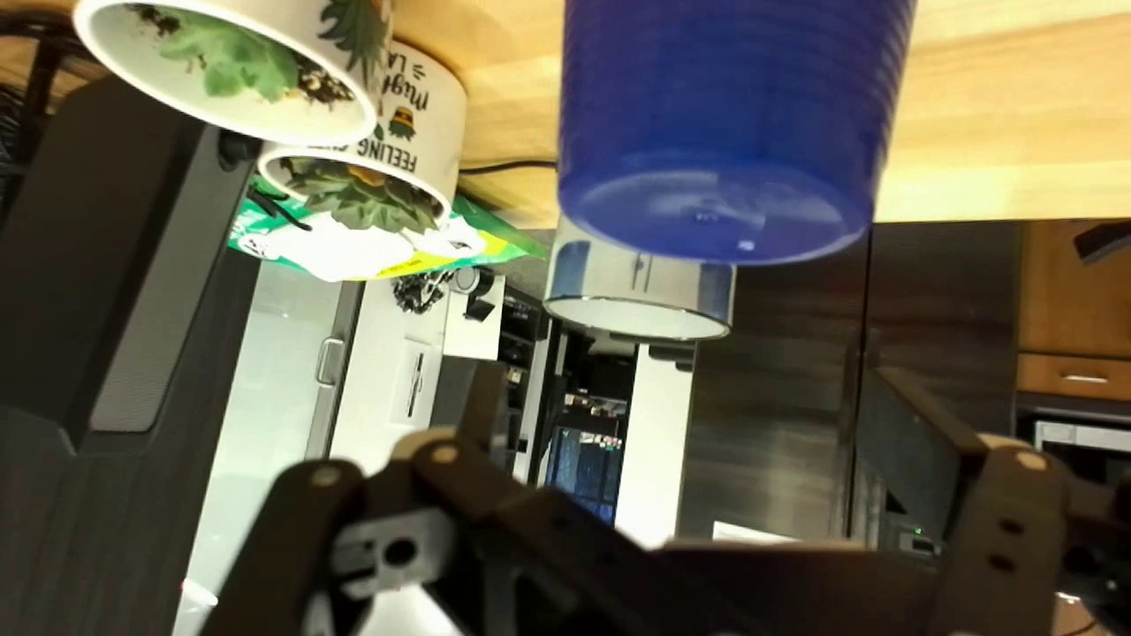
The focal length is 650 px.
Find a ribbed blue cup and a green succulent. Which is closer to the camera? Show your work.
Ribbed blue cup: at (728, 94), depth ≈ 10.5 cm
Green succulent: at (367, 200), depth ≈ 26.5 cm
Compare the depths: 10.5 < 26.5
Closer: ribbed blue cup
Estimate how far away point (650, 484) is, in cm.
329.6
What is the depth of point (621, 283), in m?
0.225
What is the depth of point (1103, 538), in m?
0.110
